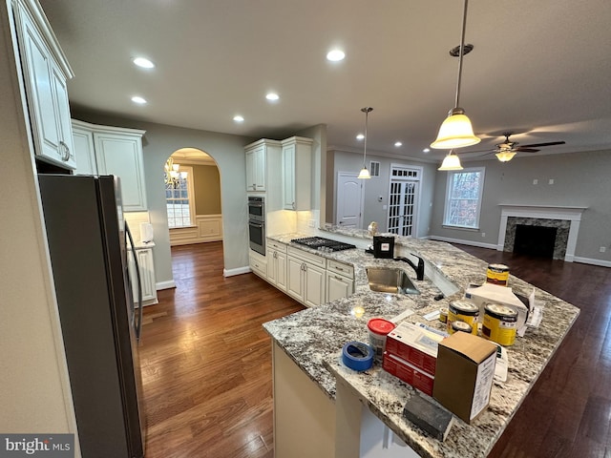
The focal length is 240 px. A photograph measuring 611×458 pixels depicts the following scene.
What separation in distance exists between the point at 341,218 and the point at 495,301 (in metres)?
4.94

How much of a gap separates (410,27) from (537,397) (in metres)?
2.93

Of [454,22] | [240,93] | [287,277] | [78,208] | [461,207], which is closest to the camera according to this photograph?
[78,208]

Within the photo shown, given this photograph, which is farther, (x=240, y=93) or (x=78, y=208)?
(x=240, y=93)

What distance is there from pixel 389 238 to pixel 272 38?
2066 millimetres

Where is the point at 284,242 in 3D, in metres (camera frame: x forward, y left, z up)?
(3.63, 0.31, -0.21)

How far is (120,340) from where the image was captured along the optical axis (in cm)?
129

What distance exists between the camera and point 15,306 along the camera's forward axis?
37.7 inches

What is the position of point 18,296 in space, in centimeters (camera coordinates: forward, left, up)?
(96, 115, -27)

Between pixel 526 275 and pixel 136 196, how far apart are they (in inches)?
281

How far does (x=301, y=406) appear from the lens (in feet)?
3.37

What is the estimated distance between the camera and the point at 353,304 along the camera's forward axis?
4.95 feet

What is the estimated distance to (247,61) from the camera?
74.6 inches

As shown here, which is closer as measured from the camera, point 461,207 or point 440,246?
point 440,246

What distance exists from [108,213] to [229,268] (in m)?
3.49

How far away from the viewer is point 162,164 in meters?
3.71

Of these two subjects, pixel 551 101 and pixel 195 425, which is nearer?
pixel 195 425

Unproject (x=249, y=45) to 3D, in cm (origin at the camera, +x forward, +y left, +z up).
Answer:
(169, 39, 130)

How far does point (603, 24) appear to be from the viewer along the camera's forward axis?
4.74ft

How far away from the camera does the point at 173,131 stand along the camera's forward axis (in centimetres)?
374

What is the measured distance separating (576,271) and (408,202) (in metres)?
3.87

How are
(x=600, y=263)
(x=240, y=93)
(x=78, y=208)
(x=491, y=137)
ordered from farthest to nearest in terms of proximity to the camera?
(x=600, y=263)
(x=491, y=137)
(x=240, y=93)
(x=78, y=208)

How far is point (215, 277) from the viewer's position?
4.55 meters
